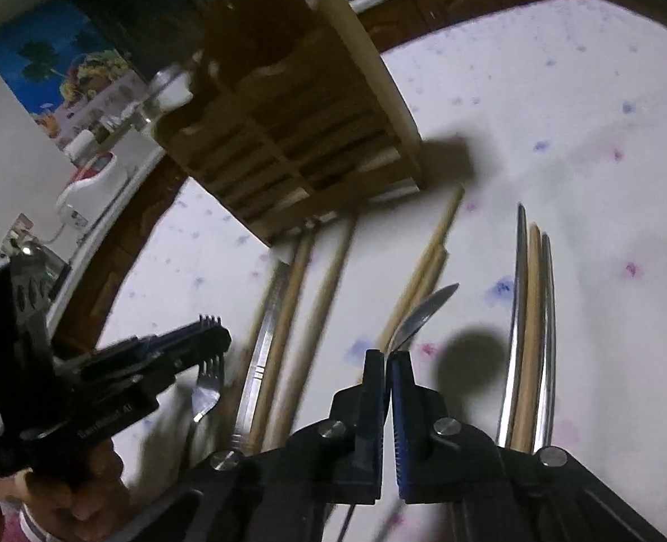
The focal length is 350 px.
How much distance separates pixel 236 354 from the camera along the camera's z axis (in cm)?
22.3

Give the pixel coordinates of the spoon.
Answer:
(423,315)

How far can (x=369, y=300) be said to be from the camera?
18.3 centimetres

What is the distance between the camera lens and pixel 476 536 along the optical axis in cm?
4.4

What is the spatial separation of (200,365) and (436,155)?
21.3cm

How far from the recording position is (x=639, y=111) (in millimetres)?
135

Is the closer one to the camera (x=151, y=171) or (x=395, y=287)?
(x=395, y=287)

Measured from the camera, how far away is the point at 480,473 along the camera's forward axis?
60 millimetres

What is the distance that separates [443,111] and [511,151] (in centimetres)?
9.6

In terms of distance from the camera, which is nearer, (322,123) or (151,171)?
(322,123)

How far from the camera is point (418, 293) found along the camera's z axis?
0.542 feet

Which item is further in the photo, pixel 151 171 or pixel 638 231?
pixel 151 171

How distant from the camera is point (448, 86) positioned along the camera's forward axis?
28.2 cm

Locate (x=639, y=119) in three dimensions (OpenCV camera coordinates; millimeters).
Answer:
(181, -94, 132)

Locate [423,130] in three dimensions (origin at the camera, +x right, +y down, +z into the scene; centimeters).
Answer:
(7.0, -11.3, 25.6)

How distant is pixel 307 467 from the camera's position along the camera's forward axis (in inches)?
2.64

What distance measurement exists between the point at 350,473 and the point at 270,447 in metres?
0.110

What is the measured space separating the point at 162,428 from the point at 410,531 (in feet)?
0.676
